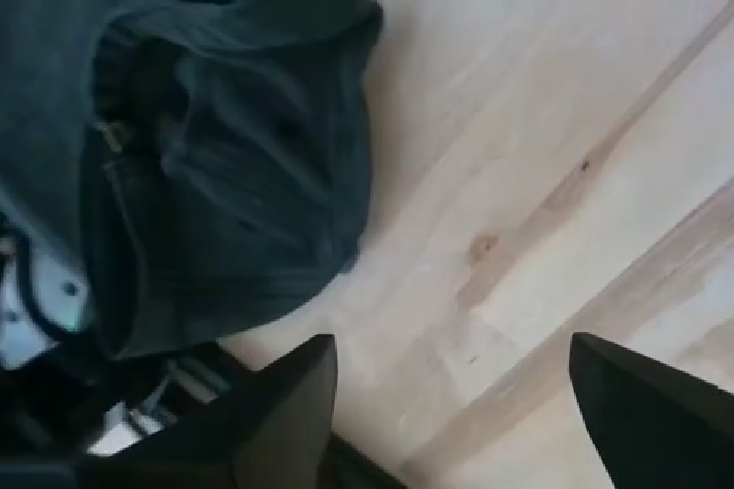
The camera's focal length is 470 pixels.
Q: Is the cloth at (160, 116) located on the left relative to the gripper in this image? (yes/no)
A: yes
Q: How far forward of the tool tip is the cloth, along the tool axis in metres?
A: 0.134 m
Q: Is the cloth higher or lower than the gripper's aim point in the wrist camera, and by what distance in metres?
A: 0.047 m up
